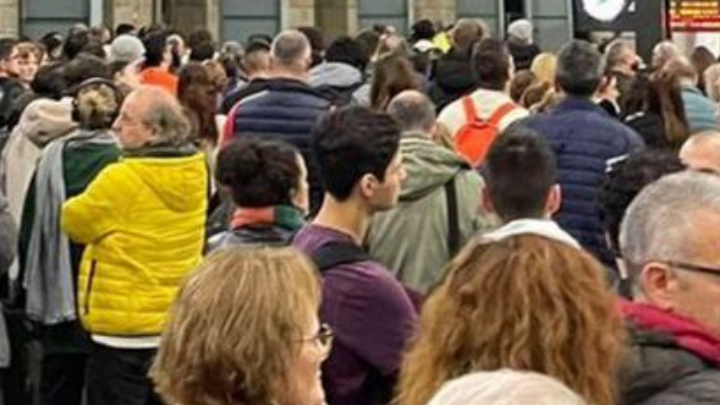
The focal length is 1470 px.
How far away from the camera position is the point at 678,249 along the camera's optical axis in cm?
274

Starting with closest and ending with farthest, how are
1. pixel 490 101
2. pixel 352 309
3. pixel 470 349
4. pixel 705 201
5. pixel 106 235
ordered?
pixel 470 349 → pixel 705 201 → pixel 352 309 → pixel 106 235 → pixel 490 101

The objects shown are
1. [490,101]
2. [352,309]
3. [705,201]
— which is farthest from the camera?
[490,101]

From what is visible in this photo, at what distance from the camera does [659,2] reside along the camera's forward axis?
11.3m

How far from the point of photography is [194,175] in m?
5.39

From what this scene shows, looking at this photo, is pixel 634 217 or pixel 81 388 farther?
pixel 81 388

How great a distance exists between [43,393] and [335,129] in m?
2.63

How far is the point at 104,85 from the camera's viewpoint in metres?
6.13

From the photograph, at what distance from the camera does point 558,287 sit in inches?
93.0

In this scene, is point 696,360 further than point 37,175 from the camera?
No

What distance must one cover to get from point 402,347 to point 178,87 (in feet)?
12.1

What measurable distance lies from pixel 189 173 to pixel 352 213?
62.8 inches

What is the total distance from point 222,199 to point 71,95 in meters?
1.68

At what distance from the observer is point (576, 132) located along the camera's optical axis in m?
5.84

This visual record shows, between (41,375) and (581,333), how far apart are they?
4.14m

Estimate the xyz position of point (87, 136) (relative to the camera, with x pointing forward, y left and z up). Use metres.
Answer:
(5.92, 1.11, 0.27)

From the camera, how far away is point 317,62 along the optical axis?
32.1ft

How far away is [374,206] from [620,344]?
161 cm

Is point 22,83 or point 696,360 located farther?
point 22,83

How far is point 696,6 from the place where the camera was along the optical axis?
14772mm

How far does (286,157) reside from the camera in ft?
14.2

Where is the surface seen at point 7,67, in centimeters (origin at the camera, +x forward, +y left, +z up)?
(840, 205, 78)

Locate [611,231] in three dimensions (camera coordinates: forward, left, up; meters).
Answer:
(3.72, -0.62, -0.07)
